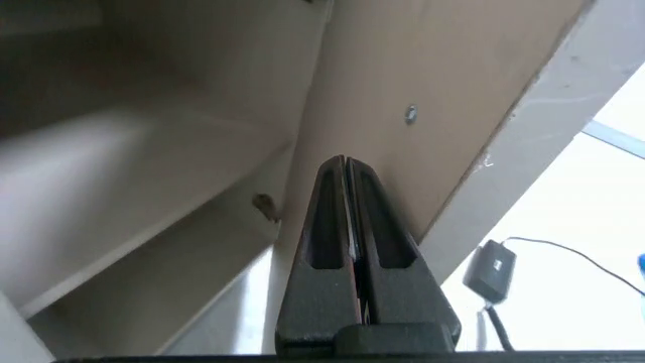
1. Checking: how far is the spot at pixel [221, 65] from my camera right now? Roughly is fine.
52cm
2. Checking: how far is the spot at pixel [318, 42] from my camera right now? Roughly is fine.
41cm
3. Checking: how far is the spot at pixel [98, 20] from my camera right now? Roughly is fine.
61cm
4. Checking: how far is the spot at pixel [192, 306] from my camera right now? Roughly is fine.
56cm
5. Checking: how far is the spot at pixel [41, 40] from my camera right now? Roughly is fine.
55cm
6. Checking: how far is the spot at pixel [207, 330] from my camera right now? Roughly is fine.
65cm
